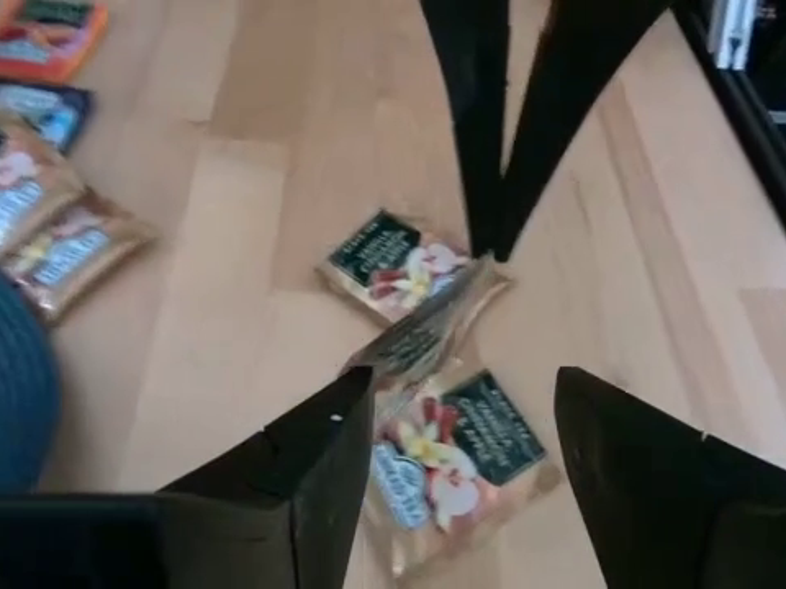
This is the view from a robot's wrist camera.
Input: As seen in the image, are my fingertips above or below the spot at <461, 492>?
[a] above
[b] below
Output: a
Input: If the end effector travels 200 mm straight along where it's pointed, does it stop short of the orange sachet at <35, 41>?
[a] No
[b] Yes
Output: b
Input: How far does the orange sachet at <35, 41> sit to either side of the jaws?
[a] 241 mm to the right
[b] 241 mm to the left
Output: b
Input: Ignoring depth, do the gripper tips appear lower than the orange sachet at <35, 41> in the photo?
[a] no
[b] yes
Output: b
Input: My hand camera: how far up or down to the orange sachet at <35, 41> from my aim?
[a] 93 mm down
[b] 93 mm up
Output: b
